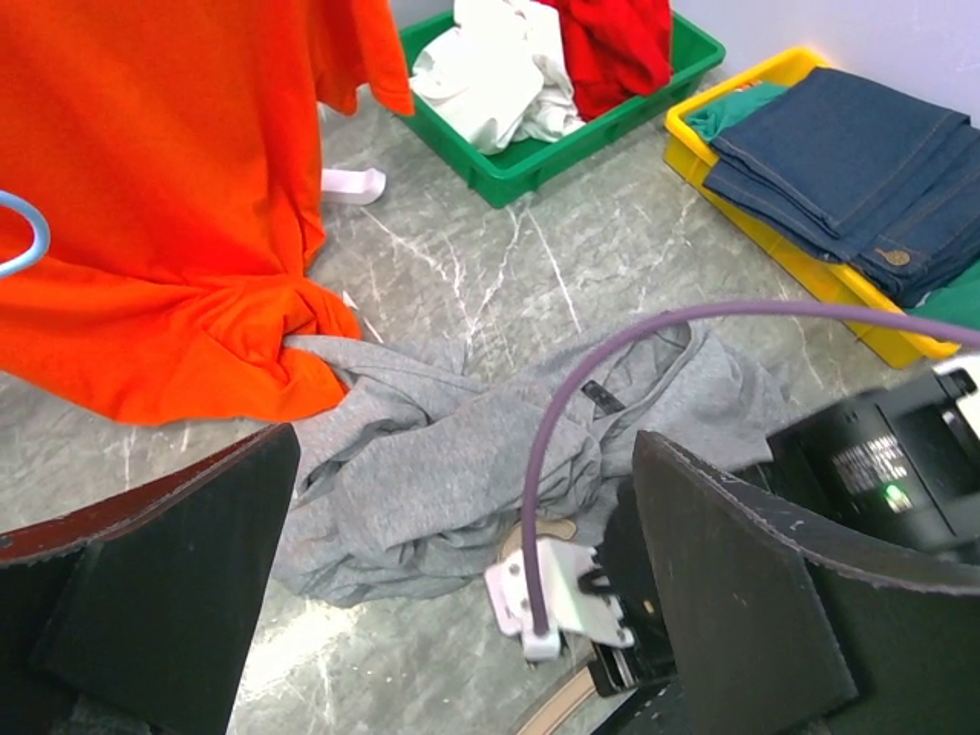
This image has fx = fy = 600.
- What's the horizontal offset of the grey garment near (409, 478) from the tool tip in this view? A rough figure will do. Reply in plain English.
- It comes to 52 millimetres left.
- The grey garment near (409, 478): still ahead of the fingertips after they advance 300 millimetres in the direction they face?
- nope
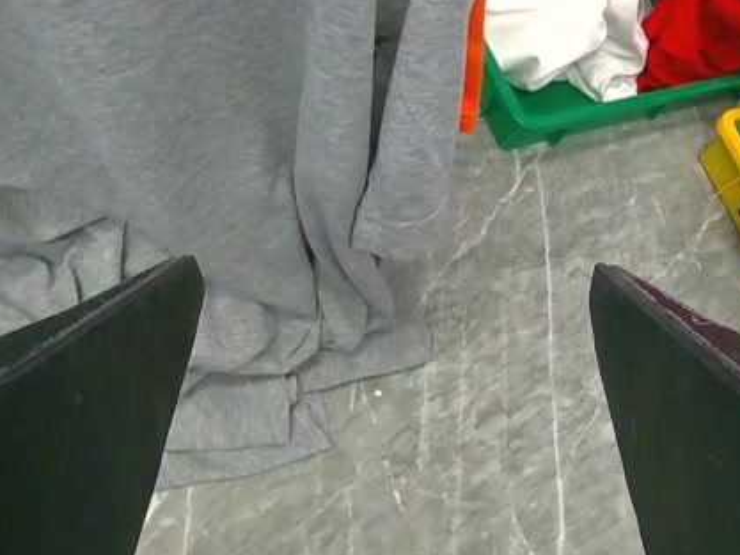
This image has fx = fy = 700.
- What's the horizontal offset of the grey garment near (94, 94) from the tool tip in this view? A rough figure will do. Reply in plain English.
- It comes to 129 millimetres left.
- The grey garment near (94, 94): still ahead of the fingertips after they advance 60 millimetres in the direction they face?
- yep
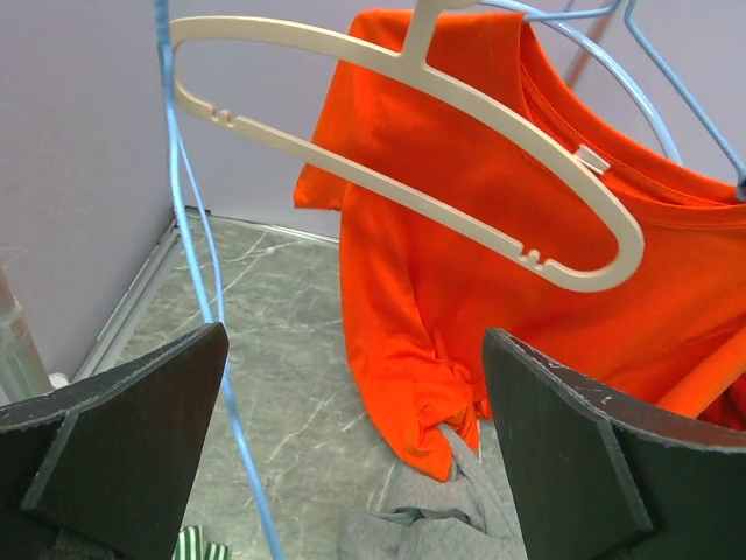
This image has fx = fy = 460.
- What's the horizontal offset of the orange cloth near (423, 288) from the tool tip in this view? A rough figure will do. Reply in plain English.
- It comes to 65 millimetres right.
- The grey garment near (431, 519): still ahead of the fingertips after they advance 70 millimetres in the direction they face?
- nope
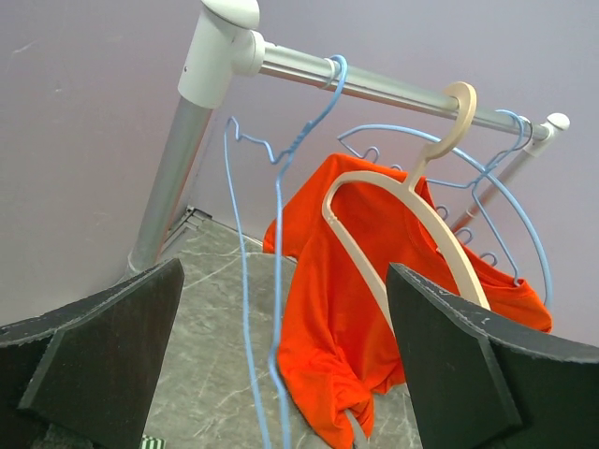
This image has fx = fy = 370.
- What's the horizontal offset of the rack near (227, 49) from the tool tip in this view? A rough figure will do. Reply in plain English.
- It comes to 33 millimetres left.
- The rack near (227, 49): still ahead of the fingertips after they advance 200 millimetres in the direction they face?
- nope
